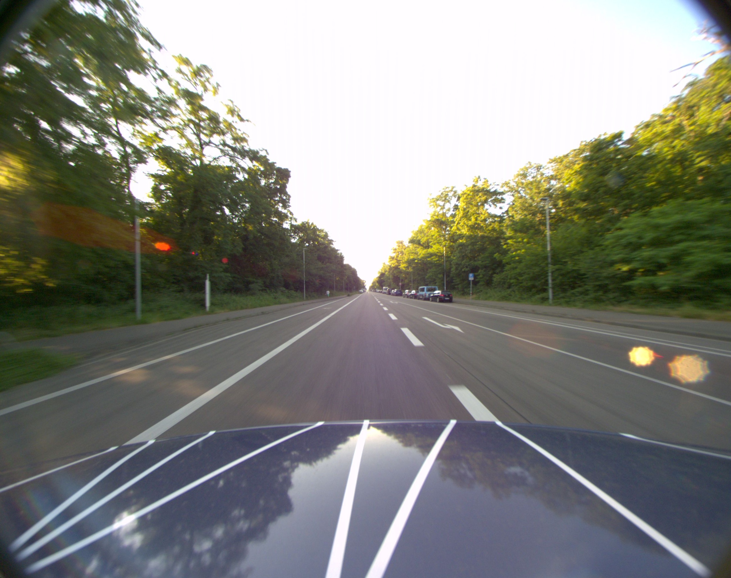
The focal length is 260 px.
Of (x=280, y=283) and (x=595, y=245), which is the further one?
(x=280, y=283)

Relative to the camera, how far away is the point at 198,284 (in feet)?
78.1

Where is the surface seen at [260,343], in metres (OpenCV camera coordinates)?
(-3.60, 1.74, 8.69)

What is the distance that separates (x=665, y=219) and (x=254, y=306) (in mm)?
30282

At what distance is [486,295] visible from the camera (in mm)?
31190

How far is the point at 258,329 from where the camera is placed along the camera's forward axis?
1202cm

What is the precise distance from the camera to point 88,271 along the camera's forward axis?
10.7m

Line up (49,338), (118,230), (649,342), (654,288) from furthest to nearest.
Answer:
1. (654,288)
2. (118,230)
3. (49,338)
4. (649,342)

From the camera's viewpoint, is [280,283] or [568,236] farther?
[280,283]

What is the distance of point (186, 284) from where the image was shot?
23.2m

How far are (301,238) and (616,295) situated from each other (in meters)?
42.7

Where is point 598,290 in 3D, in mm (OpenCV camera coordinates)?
(15751, -109, 17449)

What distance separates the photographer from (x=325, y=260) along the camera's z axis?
173ft

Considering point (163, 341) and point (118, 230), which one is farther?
point (118, 230)

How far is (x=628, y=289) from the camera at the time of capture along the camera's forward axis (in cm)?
1567

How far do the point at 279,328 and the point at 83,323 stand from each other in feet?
29.5

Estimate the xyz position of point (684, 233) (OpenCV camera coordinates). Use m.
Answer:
(16.34, -2.98, 13.19)

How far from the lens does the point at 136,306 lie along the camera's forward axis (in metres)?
15.0

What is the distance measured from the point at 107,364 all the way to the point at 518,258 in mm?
31837

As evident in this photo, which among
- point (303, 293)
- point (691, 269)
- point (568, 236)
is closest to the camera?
point (691, 269)

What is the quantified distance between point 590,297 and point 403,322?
1390 cm

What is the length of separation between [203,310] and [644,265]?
28409 mm

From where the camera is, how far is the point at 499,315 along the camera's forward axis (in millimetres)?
16525
